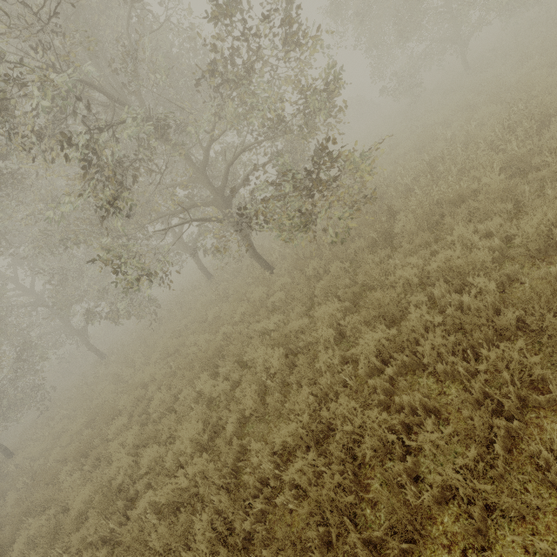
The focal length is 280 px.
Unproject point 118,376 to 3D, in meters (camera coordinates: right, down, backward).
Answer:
(-7.38, 4.52, -12.87)

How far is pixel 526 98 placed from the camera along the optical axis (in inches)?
307

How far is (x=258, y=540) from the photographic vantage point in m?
3.41

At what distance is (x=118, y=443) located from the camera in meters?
8.14

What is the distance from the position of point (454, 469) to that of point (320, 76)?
8117mm

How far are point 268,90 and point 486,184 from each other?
210 inches

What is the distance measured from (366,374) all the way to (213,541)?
3.15m

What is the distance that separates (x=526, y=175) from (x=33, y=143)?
400 inches

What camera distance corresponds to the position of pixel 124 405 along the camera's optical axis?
9859 millimetres

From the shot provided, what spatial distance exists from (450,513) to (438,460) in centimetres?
48

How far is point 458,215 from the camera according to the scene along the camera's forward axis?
5.60 metres

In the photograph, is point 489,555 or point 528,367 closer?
point 489,555

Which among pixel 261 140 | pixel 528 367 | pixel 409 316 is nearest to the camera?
pixel 528 367

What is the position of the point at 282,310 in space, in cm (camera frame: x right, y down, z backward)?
(11, 93, -816)

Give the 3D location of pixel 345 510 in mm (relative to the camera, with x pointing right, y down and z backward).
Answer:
(780, 2682, -3221)

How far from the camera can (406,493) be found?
3113 millimetres

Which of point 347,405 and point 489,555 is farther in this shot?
point 347,405

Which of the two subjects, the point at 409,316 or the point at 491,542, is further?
the point at 409,316

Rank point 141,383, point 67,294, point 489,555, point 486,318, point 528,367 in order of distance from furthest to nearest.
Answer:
point 67,294, point 141,383, point 486,318, point 528,367, point 489,555

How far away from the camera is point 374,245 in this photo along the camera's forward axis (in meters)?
7.49

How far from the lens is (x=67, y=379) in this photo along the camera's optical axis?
20656mm

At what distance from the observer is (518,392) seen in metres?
2.97

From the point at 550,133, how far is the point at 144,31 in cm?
1200
